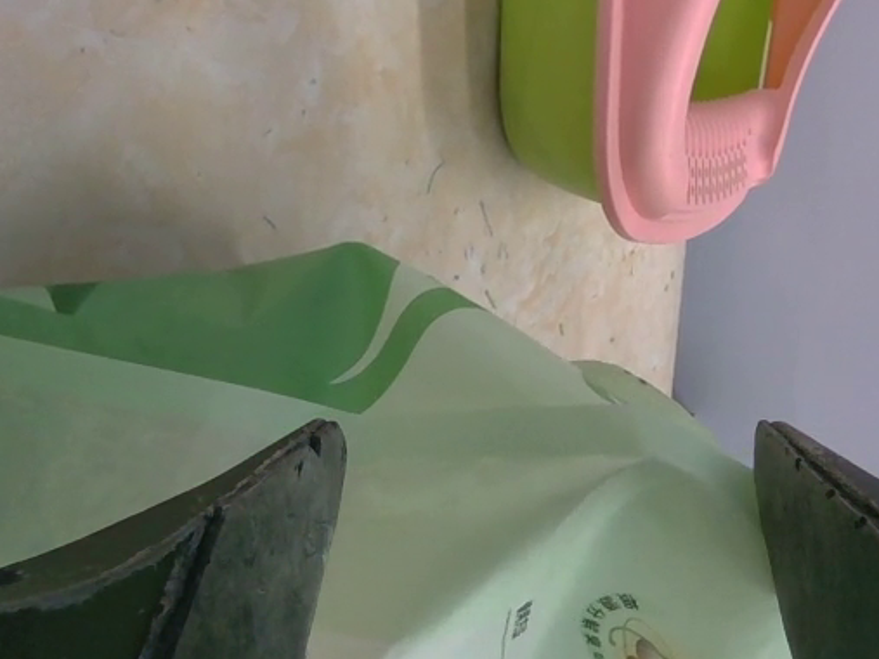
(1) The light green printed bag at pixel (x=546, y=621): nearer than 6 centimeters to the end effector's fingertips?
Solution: Yes
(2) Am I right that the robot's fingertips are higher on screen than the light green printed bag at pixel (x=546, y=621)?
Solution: Yes
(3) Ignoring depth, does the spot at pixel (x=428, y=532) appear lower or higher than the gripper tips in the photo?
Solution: Lower
